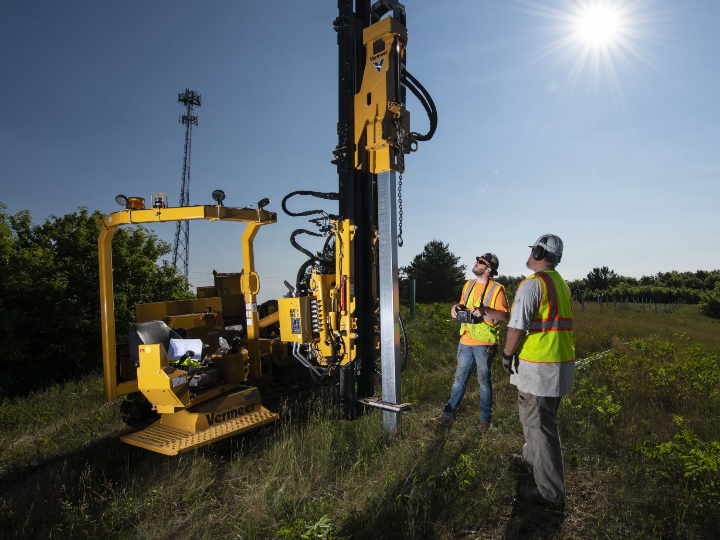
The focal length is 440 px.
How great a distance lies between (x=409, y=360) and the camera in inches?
359

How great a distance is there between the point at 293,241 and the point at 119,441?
352 cm

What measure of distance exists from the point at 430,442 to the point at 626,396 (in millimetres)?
3351

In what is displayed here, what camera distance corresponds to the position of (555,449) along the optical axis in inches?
144

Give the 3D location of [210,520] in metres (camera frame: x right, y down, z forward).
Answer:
(-1.21, 2.14, 4.09)

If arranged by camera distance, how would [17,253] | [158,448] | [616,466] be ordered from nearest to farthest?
[616,466], [158,448], [17,253]

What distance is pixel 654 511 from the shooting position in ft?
11.3

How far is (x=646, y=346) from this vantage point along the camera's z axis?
9195mm

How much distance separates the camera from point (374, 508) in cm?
374

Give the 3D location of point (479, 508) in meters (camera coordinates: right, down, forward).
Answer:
(1.05, 2.04, 3.65)

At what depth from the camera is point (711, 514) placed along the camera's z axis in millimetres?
3304

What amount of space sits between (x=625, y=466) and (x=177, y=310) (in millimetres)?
6106

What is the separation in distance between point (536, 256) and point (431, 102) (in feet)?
10.2

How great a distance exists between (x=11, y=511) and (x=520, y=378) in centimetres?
475

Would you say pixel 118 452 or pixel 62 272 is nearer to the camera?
pixel 118 452

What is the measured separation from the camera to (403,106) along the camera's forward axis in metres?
5.53

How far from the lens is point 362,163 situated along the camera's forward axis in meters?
6.06

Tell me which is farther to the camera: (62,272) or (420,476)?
(62,272)

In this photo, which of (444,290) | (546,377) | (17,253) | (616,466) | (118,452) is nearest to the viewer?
(546,377)

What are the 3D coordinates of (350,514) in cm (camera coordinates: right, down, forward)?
(-4, 204, 378)

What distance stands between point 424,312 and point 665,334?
8.67 m

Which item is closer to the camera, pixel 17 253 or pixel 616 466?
pixel 616 466

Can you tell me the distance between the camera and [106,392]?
579cm
